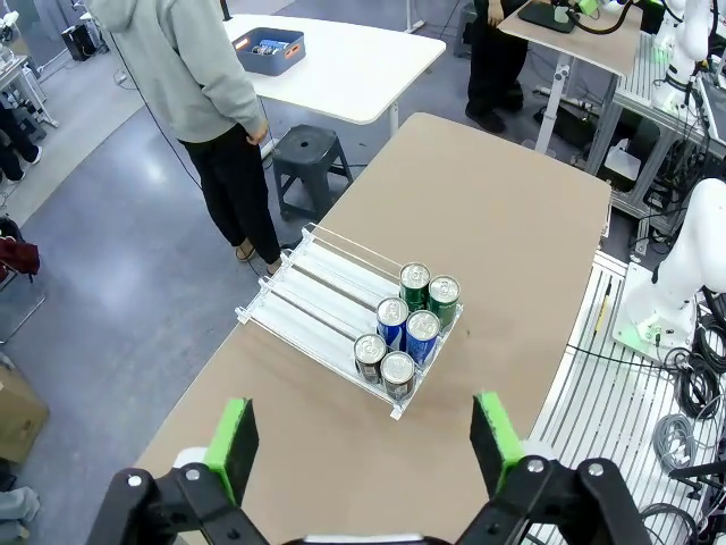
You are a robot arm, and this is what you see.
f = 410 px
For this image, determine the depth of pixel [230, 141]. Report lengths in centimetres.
122.9

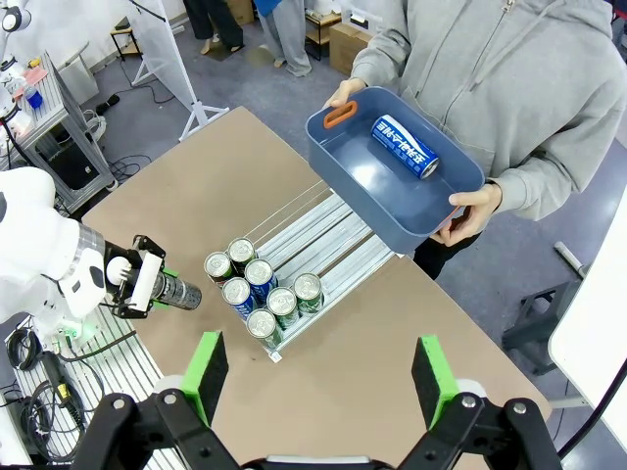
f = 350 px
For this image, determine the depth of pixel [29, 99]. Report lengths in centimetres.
127.6

